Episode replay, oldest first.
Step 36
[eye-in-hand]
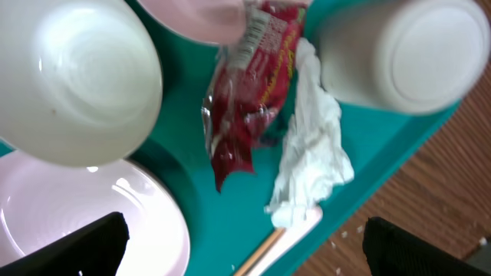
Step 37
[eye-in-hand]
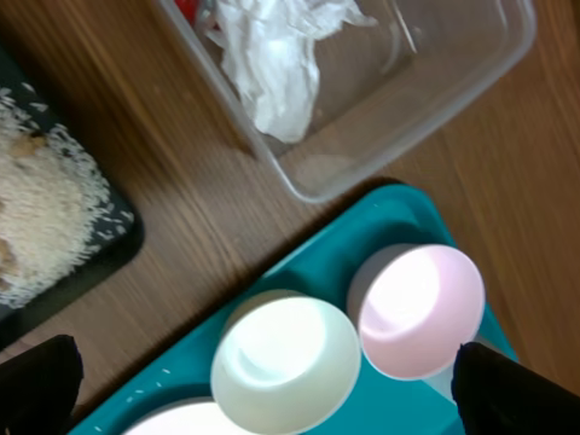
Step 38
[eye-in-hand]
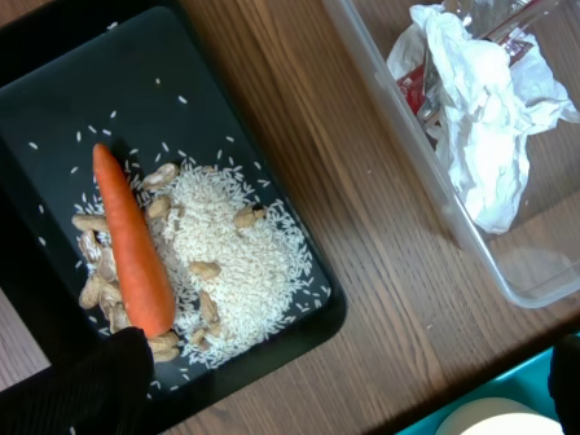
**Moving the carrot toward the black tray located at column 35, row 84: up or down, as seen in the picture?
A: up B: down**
A

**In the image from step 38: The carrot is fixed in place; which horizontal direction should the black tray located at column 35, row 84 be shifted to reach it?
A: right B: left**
A

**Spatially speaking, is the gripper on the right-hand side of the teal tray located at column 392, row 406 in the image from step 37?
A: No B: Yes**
A

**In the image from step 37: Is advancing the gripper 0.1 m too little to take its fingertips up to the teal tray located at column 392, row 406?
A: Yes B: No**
A

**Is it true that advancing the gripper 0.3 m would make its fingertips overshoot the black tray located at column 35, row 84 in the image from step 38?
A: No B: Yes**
B

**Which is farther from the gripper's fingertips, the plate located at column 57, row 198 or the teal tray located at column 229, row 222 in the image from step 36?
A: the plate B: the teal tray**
A

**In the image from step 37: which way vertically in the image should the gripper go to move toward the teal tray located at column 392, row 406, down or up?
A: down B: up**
A

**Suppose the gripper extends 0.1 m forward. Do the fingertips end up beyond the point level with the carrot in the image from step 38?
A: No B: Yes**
A

